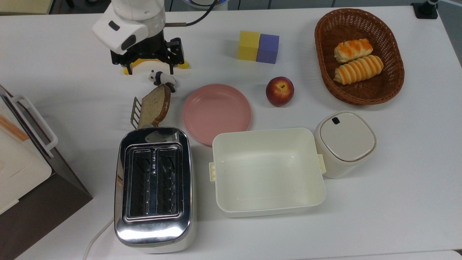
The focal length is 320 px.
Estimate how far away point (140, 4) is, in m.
0.510
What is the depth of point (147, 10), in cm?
52.6
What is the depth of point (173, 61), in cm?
71.1
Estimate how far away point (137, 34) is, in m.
0.555
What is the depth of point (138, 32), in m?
0.551
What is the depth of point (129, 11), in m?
0.522
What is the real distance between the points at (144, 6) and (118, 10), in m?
0.047
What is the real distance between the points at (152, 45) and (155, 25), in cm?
6.0
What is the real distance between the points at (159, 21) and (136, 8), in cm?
5.6
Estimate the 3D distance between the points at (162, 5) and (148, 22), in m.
0.038
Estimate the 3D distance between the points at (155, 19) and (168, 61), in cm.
15.7
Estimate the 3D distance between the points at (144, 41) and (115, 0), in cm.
9.5
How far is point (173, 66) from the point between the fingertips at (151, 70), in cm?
5.9
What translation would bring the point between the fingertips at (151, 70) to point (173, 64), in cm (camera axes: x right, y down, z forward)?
5.8, -0.6, -3.5
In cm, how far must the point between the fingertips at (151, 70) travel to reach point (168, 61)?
6.9
